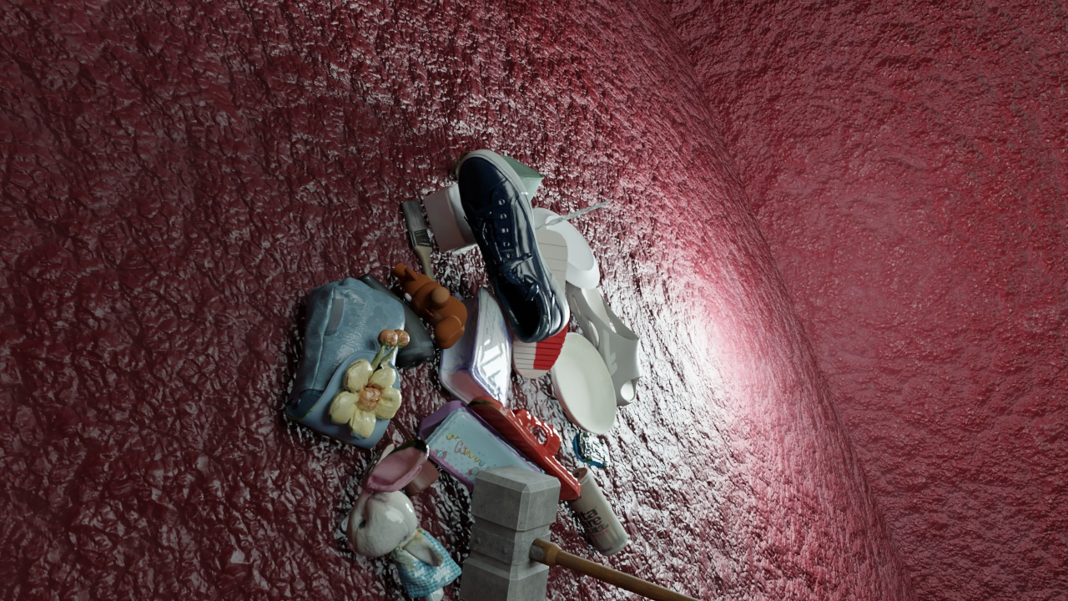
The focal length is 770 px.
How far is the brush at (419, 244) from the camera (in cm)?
111.9
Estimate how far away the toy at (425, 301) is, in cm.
102.5
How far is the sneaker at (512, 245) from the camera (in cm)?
108.8
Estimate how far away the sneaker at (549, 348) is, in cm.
123.6
